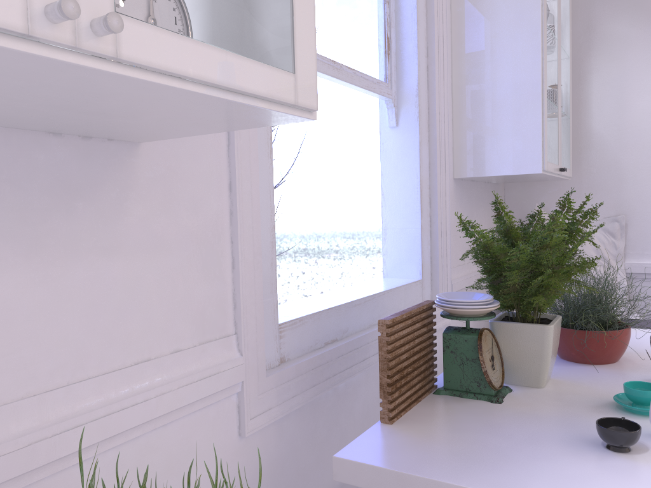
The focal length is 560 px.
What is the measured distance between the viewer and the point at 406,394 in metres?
1.33

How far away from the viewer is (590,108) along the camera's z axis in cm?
312

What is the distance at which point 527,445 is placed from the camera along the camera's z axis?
3.71 feet

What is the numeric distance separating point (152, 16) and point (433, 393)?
1.18 metres

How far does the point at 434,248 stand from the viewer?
2430 mm

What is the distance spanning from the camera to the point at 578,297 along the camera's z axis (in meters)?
1.72

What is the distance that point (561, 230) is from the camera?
56.1 inches

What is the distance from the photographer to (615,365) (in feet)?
5.49

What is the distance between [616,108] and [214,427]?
282 cm

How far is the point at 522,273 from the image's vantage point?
1366 mm

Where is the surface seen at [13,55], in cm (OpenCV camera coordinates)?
(-26, -16, 47)

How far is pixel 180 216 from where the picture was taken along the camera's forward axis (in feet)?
3.73

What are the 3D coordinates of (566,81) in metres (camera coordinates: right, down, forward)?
(1.23, -0.83, 2.88)

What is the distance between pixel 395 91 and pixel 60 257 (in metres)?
1.74

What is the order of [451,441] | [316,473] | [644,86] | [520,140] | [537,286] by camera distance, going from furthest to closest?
1. [644,86]
2. [520,140]
3. [316,473]
4. [537,286]
5. [451,441]

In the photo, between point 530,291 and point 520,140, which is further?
point 520,140

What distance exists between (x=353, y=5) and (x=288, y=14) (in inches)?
55.9

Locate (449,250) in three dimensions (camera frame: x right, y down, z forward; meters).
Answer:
(0.55, 0.03, 2.50)

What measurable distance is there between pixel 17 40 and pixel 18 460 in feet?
2.11

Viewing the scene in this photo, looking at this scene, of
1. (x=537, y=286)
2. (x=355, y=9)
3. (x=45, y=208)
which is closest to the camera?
(x=45, y=208)

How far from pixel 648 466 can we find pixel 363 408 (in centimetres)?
94

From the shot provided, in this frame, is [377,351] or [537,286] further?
[377,351]
